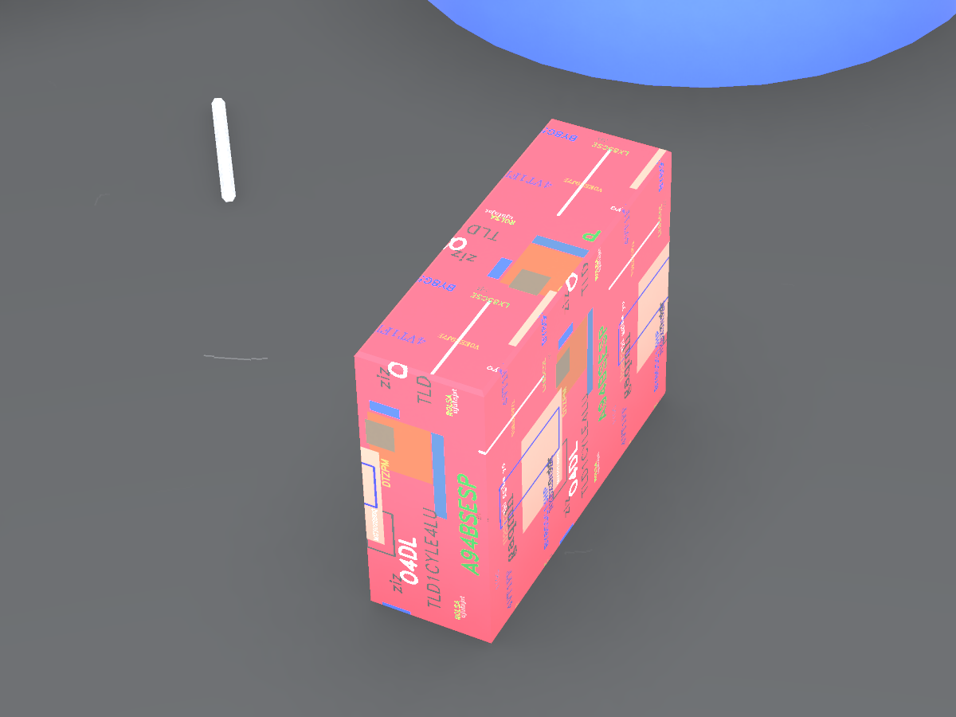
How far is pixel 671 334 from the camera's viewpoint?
0.621m

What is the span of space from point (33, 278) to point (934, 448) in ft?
0.687

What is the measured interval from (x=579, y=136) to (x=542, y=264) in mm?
42

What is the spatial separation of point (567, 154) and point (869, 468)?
9.4cm

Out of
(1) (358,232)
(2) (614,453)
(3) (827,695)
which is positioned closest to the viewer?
(3) (827,695)

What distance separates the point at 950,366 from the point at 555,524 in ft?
0.343

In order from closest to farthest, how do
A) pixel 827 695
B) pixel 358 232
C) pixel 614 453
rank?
pixel 827 695
pixel 614 453
pixel 358 232

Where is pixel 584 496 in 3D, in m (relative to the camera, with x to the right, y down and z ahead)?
(0.022, 0.029, 0.575)

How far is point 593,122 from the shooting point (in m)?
0.684

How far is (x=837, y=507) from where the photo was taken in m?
0.578

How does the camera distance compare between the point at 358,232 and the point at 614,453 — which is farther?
the point at 358,232

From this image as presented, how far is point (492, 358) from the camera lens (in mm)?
514

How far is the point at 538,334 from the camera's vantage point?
52.3 cm

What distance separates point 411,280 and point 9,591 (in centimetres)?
12.7

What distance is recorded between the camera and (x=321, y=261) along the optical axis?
0.644m

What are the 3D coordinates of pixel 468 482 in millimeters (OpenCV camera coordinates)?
(-2, 23, 523)

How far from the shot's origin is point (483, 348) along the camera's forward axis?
0.517 m

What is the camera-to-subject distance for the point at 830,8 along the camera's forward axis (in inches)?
26.94

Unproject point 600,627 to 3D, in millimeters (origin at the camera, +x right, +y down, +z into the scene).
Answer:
(24, 53, 553)

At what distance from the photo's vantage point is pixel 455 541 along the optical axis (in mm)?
536

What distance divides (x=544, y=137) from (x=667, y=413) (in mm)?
72

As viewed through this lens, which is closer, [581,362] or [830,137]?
[581,362]

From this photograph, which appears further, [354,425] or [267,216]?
[267,216]
